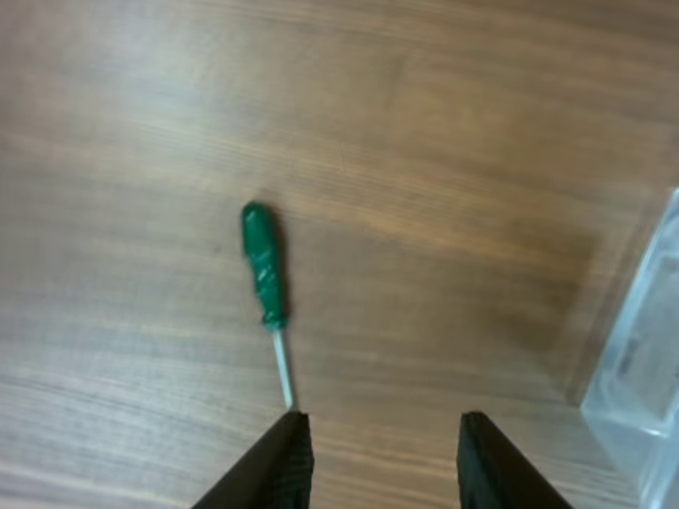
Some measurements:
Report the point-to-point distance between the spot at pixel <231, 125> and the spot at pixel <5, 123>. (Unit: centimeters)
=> The distance is about 12.1 cm.
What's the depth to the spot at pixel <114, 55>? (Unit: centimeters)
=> Depth: 28.2 cm.
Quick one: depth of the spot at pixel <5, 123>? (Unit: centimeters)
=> I'd say 29.1 cm.
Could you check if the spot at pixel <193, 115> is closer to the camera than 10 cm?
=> No.
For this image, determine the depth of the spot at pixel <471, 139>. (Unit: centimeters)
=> Approximately 28.3 cm.
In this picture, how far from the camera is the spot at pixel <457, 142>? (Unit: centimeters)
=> Roughly 28.3 cm from the viewpoint.
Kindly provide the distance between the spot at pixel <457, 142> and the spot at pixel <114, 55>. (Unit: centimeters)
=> My estimate is 19.1 cm.
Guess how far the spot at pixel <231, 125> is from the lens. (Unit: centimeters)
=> It's about 28.6 cm away.
